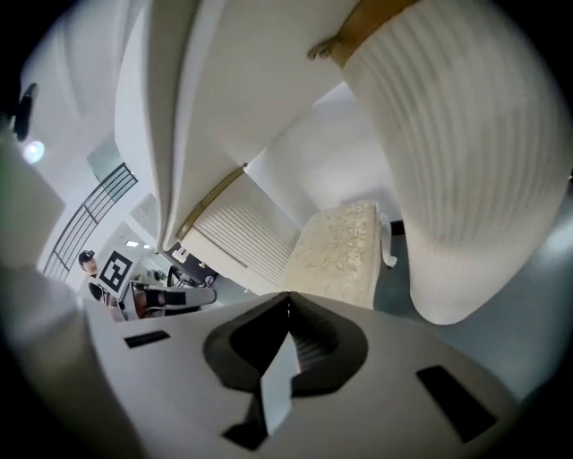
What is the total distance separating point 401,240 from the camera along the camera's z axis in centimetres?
67.7

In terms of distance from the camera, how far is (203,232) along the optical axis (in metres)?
0.37

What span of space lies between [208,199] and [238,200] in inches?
3.78

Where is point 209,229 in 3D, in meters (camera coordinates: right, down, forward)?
(-0.237, 0.011, 0.379)

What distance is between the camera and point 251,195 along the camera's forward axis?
453 mm

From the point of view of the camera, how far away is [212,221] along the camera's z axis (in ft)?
1.25

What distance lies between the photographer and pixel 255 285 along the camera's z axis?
498mm

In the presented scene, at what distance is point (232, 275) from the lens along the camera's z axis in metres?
0.46

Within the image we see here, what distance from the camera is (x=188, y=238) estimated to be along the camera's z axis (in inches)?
14.34

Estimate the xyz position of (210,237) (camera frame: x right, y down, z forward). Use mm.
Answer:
(-236, 36, 382)

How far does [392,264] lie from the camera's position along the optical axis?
23.92 inches

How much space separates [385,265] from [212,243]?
85.3 centimetres
